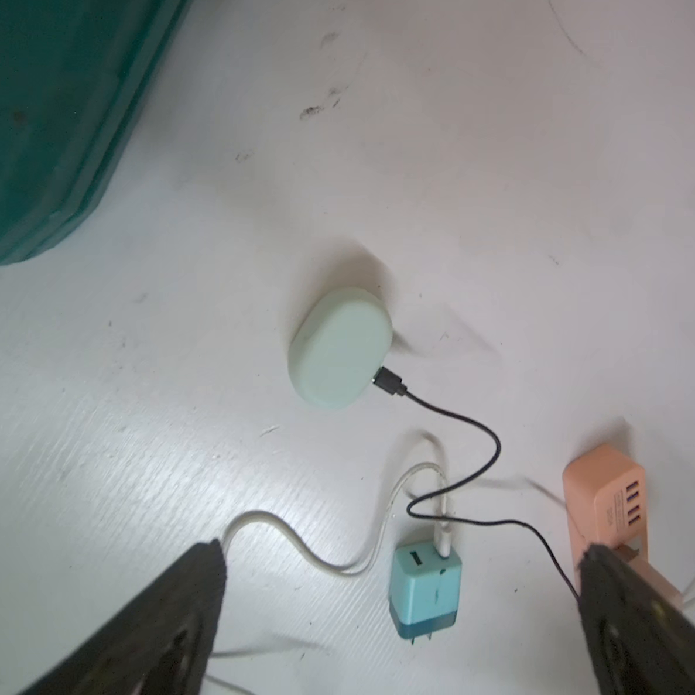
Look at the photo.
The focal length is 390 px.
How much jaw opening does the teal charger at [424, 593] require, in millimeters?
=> 44 millimeters
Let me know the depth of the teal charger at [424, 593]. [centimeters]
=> 23.7 centimeters
